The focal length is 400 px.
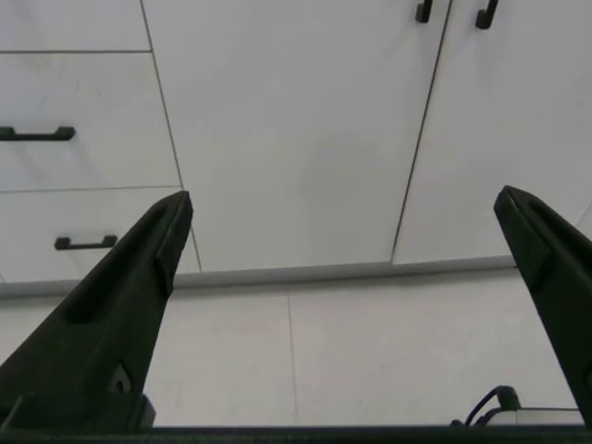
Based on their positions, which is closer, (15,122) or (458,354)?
(15,122)

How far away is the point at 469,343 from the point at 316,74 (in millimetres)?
602

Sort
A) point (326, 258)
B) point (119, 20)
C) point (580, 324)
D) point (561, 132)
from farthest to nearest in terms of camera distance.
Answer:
point (326, 258) > point (561, 132) > point (119, 20) > point (580, 324)

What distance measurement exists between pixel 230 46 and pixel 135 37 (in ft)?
0.381

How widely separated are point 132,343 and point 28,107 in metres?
0.608

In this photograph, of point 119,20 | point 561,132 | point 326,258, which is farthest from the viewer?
point 326,258

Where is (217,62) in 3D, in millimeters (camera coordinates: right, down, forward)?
(-101, -210, 542)

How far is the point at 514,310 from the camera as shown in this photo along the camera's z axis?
2.792 ft

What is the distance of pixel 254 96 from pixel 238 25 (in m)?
0.094

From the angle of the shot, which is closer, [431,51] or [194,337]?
[431,51]

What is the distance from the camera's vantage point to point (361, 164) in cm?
65.8

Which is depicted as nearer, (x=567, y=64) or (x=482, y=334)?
(x=567, y=64)

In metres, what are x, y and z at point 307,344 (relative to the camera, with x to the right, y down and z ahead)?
(0.025, 0.243, 0.793)

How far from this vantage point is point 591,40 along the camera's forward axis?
0.542m

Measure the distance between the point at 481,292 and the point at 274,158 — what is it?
573 mm

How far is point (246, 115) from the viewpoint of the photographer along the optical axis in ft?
1.939

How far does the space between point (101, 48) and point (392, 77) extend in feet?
1.259

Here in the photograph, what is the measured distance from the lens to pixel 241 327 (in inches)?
32.31

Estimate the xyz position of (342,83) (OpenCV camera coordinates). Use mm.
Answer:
(67, -195, 569)

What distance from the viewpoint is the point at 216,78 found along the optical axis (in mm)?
555

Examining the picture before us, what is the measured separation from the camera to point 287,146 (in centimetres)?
62.7

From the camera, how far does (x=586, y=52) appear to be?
0.553m

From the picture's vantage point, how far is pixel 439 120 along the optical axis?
60.9cm
